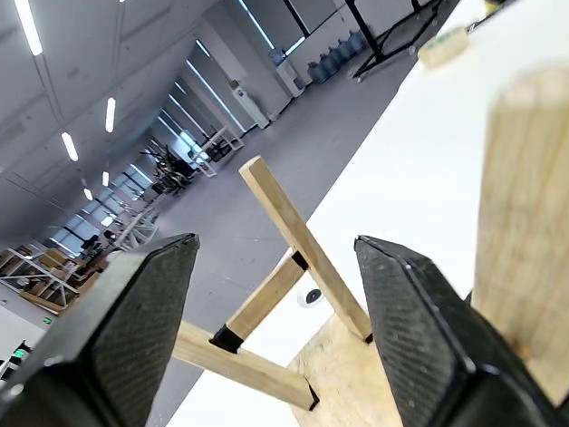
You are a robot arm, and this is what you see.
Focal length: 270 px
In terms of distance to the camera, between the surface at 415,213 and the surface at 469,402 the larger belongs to the surface at 415,213.
